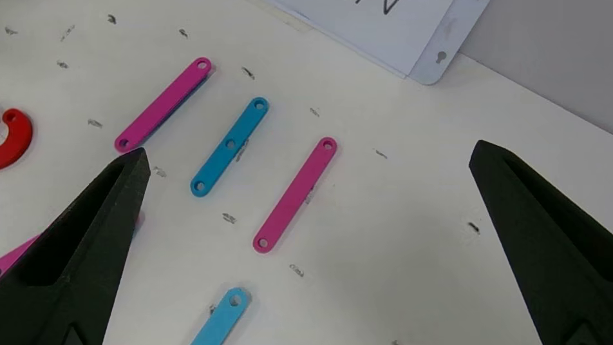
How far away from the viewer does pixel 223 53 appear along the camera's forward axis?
44.5 centimetres

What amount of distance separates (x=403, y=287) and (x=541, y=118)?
0.743 ft

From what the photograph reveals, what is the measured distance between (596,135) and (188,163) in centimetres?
40.2

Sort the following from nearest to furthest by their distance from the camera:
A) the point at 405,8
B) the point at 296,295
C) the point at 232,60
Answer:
the point at 296,295, the point at 405,8, the point at 232,60

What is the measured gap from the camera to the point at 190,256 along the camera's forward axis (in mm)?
366

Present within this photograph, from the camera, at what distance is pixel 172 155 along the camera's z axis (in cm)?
40.0

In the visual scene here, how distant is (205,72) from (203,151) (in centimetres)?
8.4

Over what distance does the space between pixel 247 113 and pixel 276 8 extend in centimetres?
14.0

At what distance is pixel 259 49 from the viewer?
45.0 cm

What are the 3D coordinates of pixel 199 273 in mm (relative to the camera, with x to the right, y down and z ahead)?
(-94, 88, 361)

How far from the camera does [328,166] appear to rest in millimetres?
405

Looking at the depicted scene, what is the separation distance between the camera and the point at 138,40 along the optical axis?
446 millimetres

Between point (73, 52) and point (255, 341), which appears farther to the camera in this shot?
point (73, 52)

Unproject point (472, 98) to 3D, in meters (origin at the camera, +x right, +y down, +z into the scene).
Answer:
(0.169, -0.076, 0.441)

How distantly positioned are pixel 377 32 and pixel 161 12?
0.787 feet

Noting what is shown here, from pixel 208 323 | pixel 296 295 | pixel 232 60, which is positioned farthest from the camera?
pixel 232 60

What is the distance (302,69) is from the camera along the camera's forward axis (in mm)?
443

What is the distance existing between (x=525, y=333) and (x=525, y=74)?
24.7 cm

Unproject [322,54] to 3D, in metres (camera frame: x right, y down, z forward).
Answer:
(0.017, -0.126, 0.451)

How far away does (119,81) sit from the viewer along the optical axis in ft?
1.399

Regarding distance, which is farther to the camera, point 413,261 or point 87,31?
point 87,31

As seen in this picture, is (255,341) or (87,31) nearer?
(255,341)

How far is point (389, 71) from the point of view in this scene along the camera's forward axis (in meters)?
0.447
